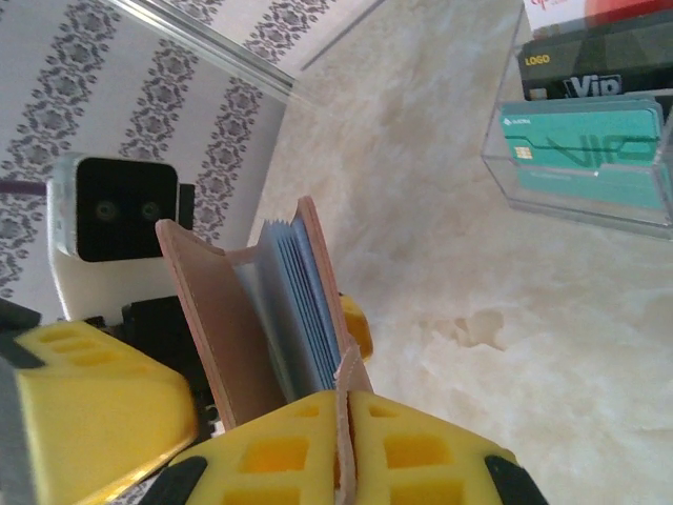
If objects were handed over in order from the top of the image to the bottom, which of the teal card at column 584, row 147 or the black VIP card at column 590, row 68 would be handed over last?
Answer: The teal card.
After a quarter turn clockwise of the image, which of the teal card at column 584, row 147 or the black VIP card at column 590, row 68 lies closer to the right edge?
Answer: The black VIP card.
